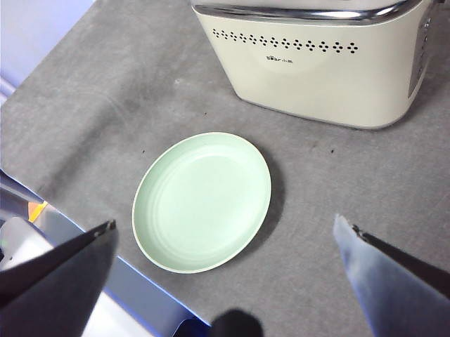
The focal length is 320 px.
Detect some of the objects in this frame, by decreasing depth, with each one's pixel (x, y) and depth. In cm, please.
- light green plate: [202, 201], 43.6 cm
- cream toaster: [355, 63], 30.3 cm

